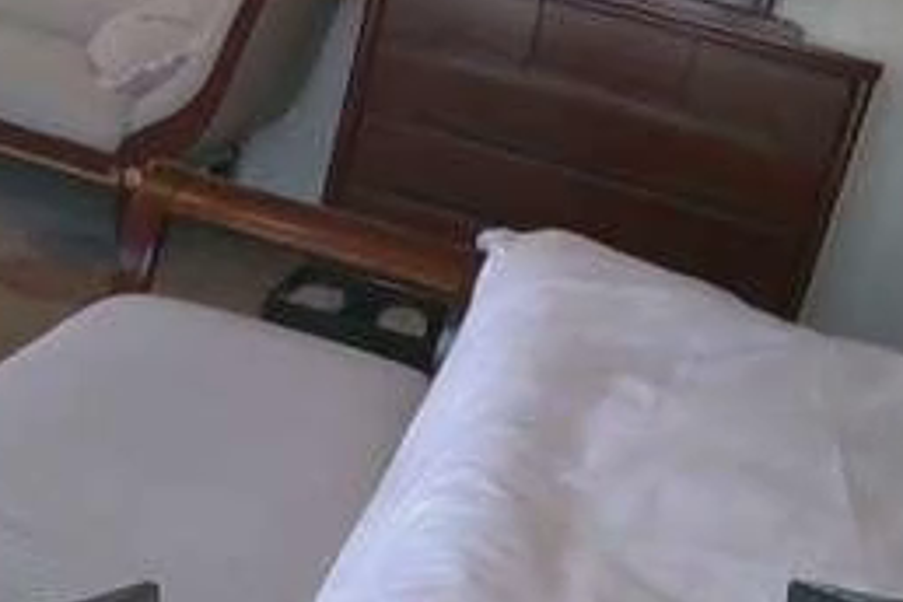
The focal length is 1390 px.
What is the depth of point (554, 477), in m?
1.072
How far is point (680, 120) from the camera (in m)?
3.123
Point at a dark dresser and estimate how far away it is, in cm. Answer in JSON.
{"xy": [530, 92], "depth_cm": 316.6}
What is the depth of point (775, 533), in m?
1.022
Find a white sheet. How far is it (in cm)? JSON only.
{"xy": [631, 453], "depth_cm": 113.9}
